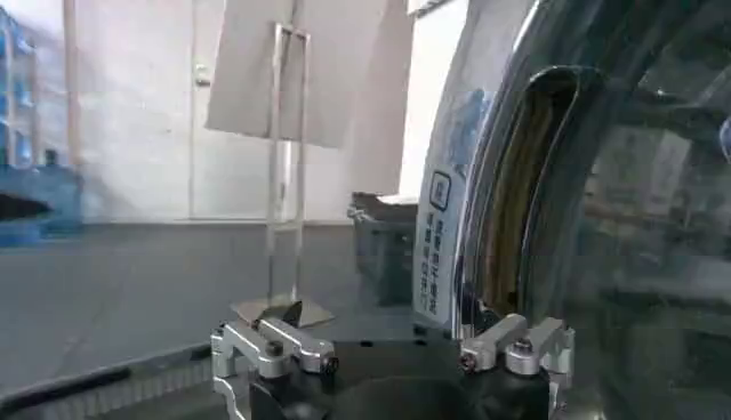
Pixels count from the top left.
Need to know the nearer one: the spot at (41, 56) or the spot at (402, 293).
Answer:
The spot at (402, 293)
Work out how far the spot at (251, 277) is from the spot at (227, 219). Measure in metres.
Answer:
1.4 m
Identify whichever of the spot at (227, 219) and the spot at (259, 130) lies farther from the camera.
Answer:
The spot at (227, 219)
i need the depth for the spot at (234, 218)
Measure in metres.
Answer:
3.0 m
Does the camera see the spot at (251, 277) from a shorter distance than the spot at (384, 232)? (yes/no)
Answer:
No
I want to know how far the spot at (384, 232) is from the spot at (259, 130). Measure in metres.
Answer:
0.6 m
